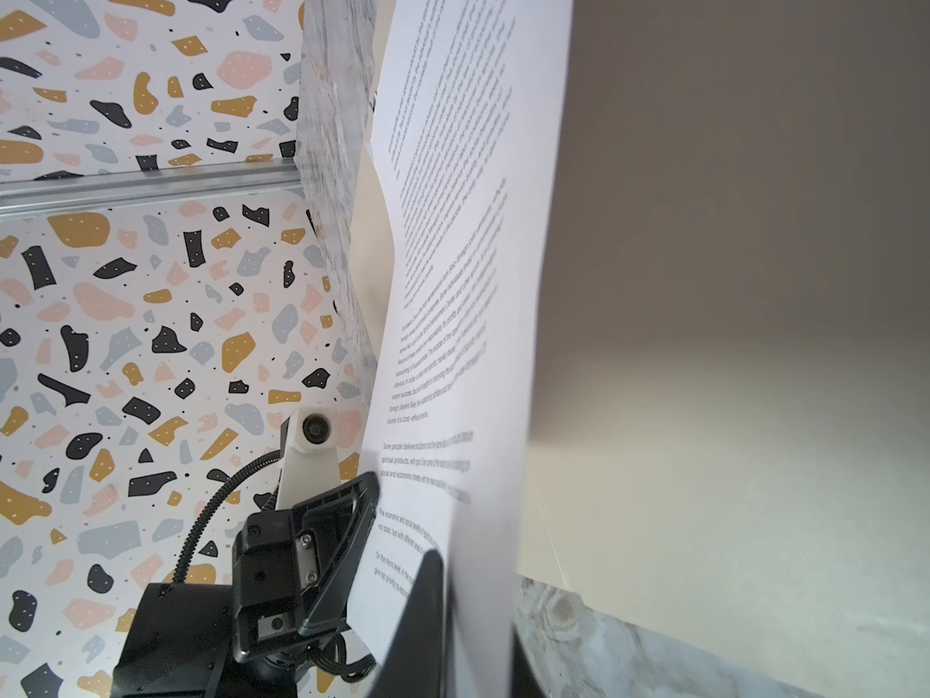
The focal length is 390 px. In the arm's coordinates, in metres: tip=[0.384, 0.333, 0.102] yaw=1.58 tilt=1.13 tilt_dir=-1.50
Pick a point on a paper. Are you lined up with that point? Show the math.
Paper: at (449, 219)
Going straight down, the gripper lands at: (670, 459)
Offset right in the image ≈ -0.065 m
Offset up in the image ≈ 0.061 m
Image right, in the arm's axes = (cos(yaw), sin(yaw)) = (cos(1.58), sin(1.58)) = (-0.009, 1.000)
Image up, in the arm's axes = (-sin(yaw), cos(yaw)) = (-1.000, -0.009)
Move = offset right × image right + offset up × image up = -0.065 × (-0.009, 1.000) + 0.061 × (-1.000, -0.009) = (-0.060, -0.066) m
Target = tip + move = (0.384, 0.333) + (-0.060, -0.066) = (0.324, 0.267) m
Distance to move = √((-0.060)² + (-0.066)²) = 0.089 m
Lined up (within 0.02 m)? 0.089 ≥ 0.02, so no
